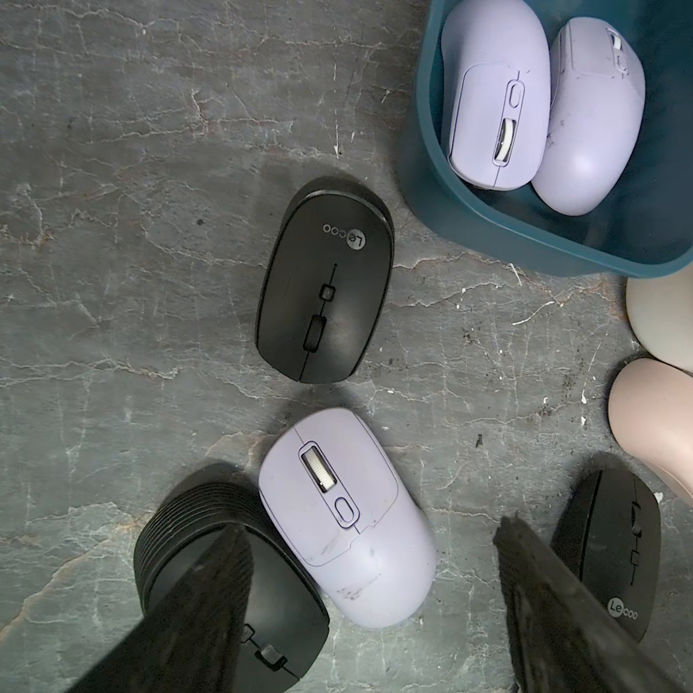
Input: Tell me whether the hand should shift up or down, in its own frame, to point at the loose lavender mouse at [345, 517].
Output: down
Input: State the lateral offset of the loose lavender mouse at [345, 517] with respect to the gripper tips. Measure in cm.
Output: 1.3 cm left
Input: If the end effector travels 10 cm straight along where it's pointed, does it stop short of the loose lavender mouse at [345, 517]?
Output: nope
